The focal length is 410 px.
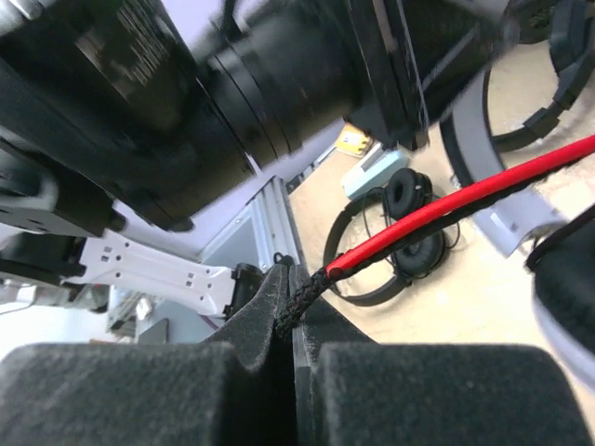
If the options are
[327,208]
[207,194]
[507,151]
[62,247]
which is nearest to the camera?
[207,194]

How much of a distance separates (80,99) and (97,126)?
0.036ft

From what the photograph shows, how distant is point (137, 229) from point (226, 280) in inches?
14.13

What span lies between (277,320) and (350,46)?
11.4 cm

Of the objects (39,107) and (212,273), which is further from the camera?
(212,273)

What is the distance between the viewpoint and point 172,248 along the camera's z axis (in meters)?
0.887

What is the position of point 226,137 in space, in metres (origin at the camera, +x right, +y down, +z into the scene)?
(-0.028, -0.033, 0.159)

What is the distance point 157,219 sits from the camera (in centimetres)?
17.1

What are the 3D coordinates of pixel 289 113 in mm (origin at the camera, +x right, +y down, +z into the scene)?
(-3, -44, 164)

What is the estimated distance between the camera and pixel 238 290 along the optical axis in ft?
1.789

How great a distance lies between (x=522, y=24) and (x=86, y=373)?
0.577m

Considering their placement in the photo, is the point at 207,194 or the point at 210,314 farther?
the point at 210,314

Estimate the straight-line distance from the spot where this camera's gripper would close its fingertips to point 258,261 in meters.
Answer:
0.625

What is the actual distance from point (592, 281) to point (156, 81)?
0.570 ft

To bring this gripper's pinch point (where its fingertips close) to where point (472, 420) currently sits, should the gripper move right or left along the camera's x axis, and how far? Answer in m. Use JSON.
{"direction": "right", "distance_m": 0.017}

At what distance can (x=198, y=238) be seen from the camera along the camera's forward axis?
917 millimetres

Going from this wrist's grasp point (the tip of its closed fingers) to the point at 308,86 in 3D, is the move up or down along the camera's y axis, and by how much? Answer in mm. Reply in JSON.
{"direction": "up", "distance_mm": 72}

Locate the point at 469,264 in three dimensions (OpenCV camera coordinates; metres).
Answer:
(0.199, 0.048, 0.466)

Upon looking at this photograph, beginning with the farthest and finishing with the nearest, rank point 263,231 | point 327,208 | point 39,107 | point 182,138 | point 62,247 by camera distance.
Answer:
1. point 263,231
2. point 327,208
3. point 62,247
4. point 182,138
5. point 39,107

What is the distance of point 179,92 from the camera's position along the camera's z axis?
13.9 centimetres

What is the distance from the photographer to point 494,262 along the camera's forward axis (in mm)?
446

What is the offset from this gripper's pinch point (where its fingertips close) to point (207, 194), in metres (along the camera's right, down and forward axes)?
(-0.035, -0.030, 0.023)

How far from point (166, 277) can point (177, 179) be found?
0.344 meters

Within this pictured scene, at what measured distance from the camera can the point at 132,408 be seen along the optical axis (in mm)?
31

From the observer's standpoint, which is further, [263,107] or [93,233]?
[93,233]

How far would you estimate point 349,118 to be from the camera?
0.659 ft

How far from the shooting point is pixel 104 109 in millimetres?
120
